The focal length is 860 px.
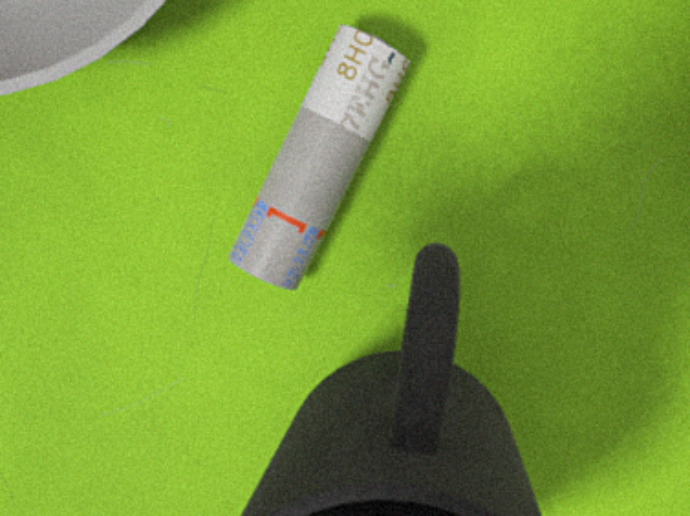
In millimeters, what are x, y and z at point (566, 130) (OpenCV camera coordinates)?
(63, -36, 242)

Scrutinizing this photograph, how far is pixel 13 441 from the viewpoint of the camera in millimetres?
265

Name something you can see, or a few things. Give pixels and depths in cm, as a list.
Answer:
- battery (319,158): 22.8 cm

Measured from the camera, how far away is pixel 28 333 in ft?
0.86

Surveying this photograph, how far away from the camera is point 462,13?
9.52 inches

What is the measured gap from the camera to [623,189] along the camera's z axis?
242 millimetres

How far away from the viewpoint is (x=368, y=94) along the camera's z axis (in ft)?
0.74

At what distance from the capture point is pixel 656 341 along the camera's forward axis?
0.24 meters

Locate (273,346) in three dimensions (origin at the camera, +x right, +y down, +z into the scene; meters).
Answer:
(-0.021, 0.026, 0.255)

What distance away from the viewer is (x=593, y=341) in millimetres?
246

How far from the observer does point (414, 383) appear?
0.15m
